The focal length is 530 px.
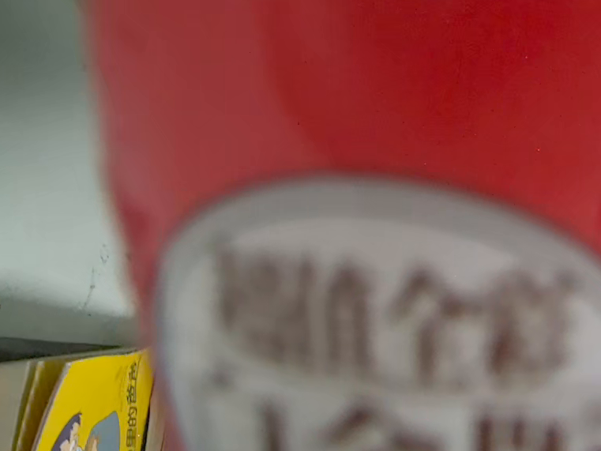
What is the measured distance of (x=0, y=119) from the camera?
0.38 meters

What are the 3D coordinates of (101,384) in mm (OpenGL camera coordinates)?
(-126, -96, -413)

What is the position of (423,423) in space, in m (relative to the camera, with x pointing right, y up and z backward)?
(0.012, -0.018, -0.053)

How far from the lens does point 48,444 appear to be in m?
0.35

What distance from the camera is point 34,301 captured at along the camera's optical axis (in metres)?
0.42

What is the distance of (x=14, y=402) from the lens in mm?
340

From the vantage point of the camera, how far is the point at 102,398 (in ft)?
1.38

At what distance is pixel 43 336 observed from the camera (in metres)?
0.43

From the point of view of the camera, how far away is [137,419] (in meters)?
0.49

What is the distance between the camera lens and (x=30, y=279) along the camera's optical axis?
41.2 centimetres

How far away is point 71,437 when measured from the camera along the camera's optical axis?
1.252 ft
